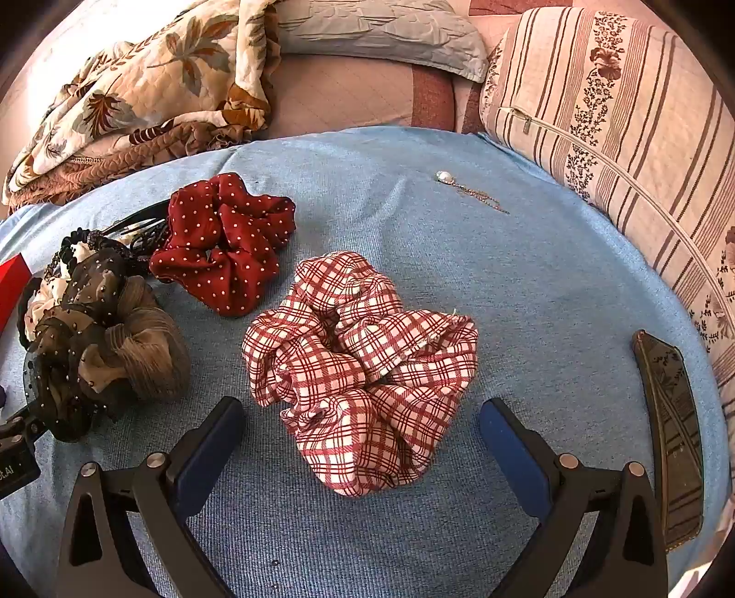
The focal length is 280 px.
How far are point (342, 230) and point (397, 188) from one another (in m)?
0.087

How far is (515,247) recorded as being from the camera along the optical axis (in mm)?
191

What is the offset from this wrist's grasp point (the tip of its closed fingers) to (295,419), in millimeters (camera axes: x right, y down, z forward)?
(-23, -3, -43)

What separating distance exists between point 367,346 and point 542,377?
0.315 feet

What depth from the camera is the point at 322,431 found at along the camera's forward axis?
2.95 inches

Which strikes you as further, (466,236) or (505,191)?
(505,191)

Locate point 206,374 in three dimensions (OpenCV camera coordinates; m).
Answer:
(-0.072, 0.026, 0.114)

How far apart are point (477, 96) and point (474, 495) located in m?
0.603

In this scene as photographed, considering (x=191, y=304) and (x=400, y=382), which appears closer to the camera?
(x=400, y=382)

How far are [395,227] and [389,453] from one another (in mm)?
155

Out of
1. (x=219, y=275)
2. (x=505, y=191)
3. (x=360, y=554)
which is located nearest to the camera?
(x=360, y=554)

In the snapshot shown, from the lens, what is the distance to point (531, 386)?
11.6cm

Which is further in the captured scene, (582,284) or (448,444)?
(582,284)

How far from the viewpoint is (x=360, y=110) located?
0.389 metres

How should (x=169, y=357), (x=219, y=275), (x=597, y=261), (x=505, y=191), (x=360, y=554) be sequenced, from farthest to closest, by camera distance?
(x=505, y=191), (x=597, y=261), (x=219, y=275), (x=169, y=357), (x=360, y=554)

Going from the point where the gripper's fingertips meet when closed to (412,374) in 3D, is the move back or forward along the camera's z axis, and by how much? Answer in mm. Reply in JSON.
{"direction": "back", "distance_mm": 42}

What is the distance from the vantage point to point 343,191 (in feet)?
0.740

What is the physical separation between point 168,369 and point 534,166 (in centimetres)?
49.5

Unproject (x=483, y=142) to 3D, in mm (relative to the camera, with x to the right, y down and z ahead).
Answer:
(222, -323, 413)

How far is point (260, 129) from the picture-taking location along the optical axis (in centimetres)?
36.4

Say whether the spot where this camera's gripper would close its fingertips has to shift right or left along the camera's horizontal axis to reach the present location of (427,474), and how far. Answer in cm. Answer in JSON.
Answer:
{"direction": "right", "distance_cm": 2.3}

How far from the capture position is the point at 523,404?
0.110m

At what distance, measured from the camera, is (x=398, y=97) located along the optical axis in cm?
38.4

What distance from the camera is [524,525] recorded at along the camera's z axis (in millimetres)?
74

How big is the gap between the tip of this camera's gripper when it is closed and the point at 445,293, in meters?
0.071

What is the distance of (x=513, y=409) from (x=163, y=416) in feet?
0.515

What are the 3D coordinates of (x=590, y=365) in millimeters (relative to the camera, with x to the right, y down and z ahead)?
(133, 28, 124)
